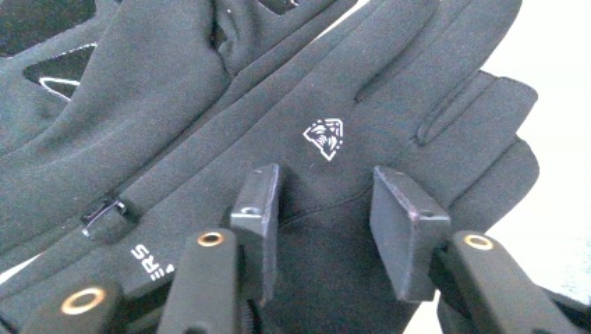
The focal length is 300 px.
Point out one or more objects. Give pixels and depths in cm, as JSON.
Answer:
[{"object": "outer black glove", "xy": [389, 105], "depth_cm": 11.6}]

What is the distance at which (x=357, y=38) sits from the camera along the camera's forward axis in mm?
117

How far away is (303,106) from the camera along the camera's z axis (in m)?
0.10

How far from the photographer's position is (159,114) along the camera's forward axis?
3.94 inches

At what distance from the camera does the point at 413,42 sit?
0.12 m

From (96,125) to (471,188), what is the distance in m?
0.12

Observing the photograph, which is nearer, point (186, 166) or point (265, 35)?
point (186, 166)

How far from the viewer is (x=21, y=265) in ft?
0.31

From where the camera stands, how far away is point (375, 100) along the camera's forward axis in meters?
0.12

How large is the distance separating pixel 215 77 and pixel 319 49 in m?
0.04

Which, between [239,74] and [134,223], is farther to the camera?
[239,74]

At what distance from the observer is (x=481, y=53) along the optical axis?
0.11 metres

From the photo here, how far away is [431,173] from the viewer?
9.3 centimetres

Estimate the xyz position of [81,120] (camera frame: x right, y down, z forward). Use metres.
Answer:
(-0.069, -0.016, 0.097)

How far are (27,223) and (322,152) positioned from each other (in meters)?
0.10

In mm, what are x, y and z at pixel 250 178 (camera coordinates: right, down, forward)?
(-12, 3, 84)

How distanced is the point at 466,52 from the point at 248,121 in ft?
0.28
